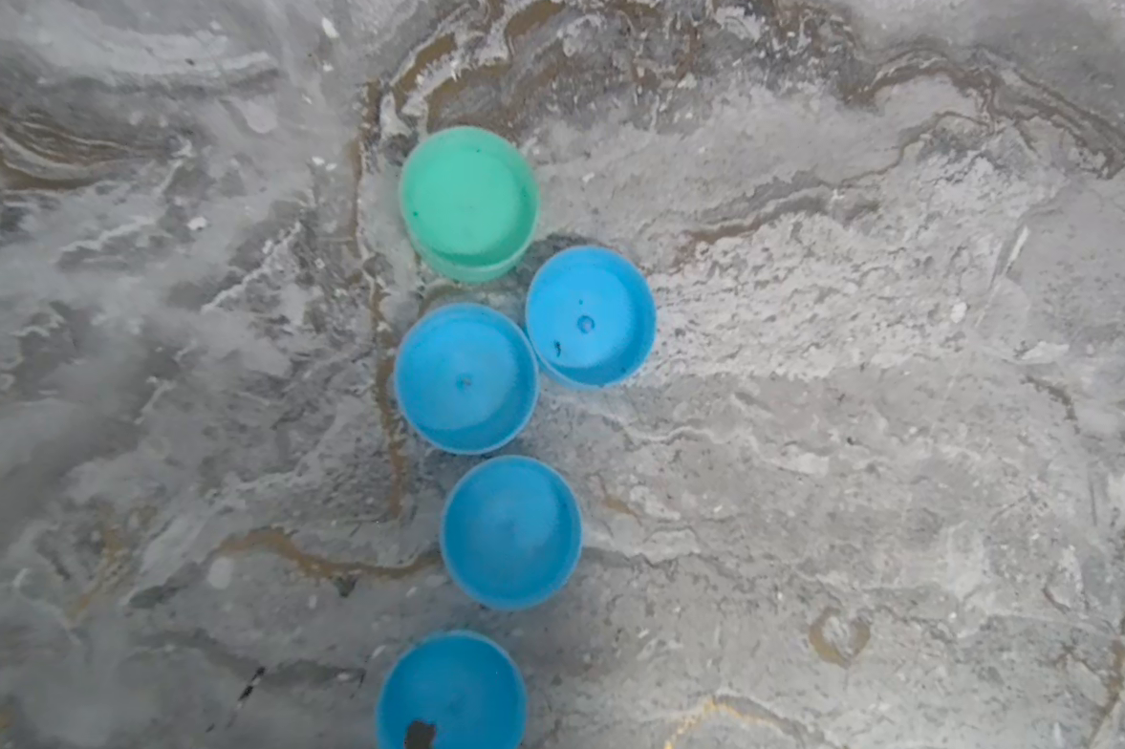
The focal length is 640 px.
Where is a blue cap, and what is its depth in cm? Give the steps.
Location: (452, 685)
Edges: (382, 688), (523, 731)
Span in the image = √((523 − 382)² + (731 − 688)²) = 147 px
Physical span ≈ 2.6 cm
Depth = focal length × physical span / span in the image = 640 × 2.6 / 147 = 11.3 cm
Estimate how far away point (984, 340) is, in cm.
15.6
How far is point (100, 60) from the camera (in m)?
0.117
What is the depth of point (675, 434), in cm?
13.6
